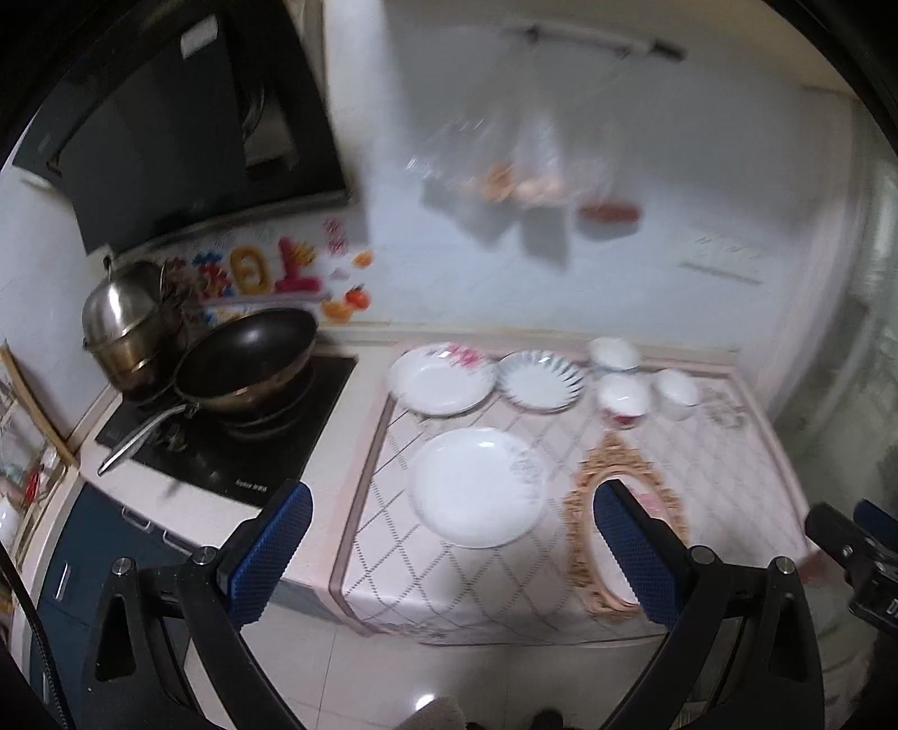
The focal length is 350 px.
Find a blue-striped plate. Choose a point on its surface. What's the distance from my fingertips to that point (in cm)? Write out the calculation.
Where the fingertips would meet: at (450, 470), depth ≈ 13.1 cm
Blue-striped plate: at (541, 380), depth ≈ 68.2 cm
Forward = object depth - fingertip depth = 68.2 - 13.1 = 55.1 cm
Right of the fingertips ≈ 18.2 cm
Down from the fingertips ≈ -3.5 cm
Straight-line distance = √(forward² + right² + down²) = √(55.1² + 18.2² + (-3.5)²) = 58.1 cm
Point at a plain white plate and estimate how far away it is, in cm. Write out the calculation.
Pixel: (479, 486)
Edge pixels: (408, 487), (547, 487)
Span in pixels = 547 - 408 = 139 px
Actual span ≈ 20.9 cm
Depth = focal length × actual span / span in pixels = 350 × 20.9 / 139 = 52.6 cm
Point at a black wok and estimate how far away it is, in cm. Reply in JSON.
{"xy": [246, 360], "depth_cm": 64.2}
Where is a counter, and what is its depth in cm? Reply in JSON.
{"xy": [701, 494], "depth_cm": 45.0}
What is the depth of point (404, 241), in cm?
63.6
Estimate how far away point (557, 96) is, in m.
0.38
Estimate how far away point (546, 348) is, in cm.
74.7
